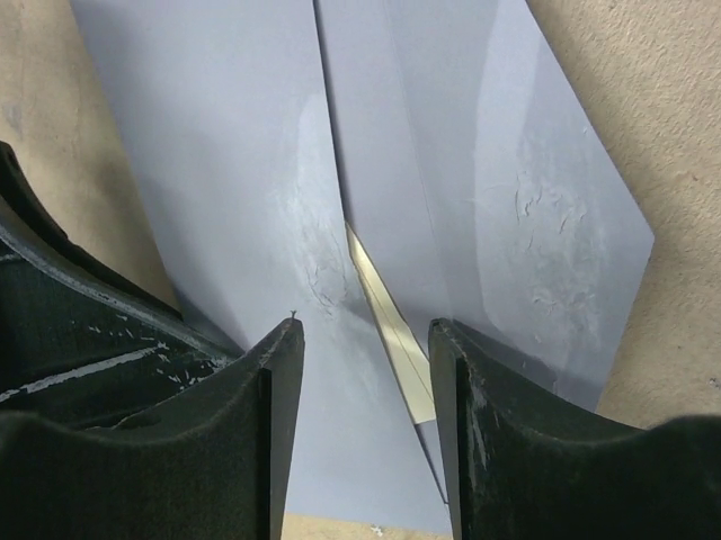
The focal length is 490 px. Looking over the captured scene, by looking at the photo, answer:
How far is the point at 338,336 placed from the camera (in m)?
0.173

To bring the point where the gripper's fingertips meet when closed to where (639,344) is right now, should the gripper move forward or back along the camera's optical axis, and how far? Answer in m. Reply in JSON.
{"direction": "back", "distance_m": 0.025}

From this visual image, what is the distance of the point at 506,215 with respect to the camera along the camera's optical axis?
5.08 inches

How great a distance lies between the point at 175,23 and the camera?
16.6cm

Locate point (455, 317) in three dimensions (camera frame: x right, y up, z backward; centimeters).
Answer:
(2.9, -1.5, -14.7)

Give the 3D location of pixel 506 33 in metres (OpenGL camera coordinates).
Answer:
(0.034, 0.056, -0.115)

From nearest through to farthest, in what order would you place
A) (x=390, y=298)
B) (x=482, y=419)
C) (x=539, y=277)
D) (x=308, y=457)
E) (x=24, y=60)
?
(x=482, y=419), (x=539, y=277), (x=390, y=298), (x=308, y=457), (x=24, y=60)

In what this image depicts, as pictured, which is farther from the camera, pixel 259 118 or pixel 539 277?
pixel 259 118

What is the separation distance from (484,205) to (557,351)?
4.5 centimetres

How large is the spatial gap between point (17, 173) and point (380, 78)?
132mm

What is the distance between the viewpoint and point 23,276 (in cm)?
14.2

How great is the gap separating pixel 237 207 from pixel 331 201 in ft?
0.137

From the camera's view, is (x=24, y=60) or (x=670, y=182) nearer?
(x=670, y=182)

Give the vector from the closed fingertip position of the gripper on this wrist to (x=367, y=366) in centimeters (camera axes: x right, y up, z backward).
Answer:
(0.1, -0.5, -2.2)

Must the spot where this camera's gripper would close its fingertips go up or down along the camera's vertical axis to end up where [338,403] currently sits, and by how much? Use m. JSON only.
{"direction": "down", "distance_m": 0.022}

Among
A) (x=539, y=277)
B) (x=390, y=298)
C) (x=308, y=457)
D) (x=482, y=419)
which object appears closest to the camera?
(x=482, y=419)

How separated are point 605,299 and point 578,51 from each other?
60mm

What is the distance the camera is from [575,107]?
113mm

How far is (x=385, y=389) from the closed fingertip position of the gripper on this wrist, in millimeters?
26

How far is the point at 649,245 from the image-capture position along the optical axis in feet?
0.366

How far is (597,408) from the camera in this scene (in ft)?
0.437

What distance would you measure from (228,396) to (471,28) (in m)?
0.101

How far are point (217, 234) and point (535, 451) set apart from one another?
0.481 ft

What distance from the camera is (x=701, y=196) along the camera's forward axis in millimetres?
106

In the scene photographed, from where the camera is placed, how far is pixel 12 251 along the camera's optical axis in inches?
5.49

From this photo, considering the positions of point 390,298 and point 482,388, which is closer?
point 482,388

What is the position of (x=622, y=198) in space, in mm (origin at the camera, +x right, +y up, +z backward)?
(61, 17, -112)
